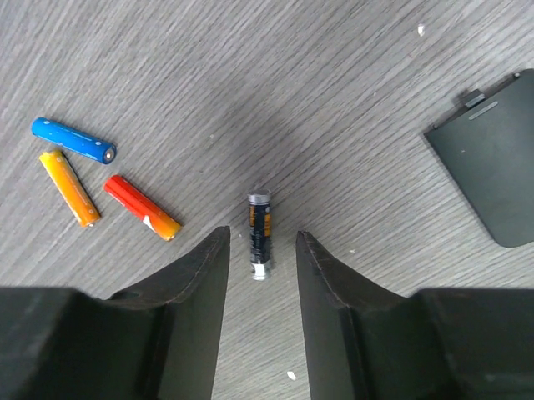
Query: Should you shift left or right to be lined up with the red battery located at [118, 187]?
A) left
B) right
Result: A
Query: What is the forward (approach-axis) distance from the jaw tips to the red battery?
A) 2.4 cm
B) 1.3 cm
Result: A
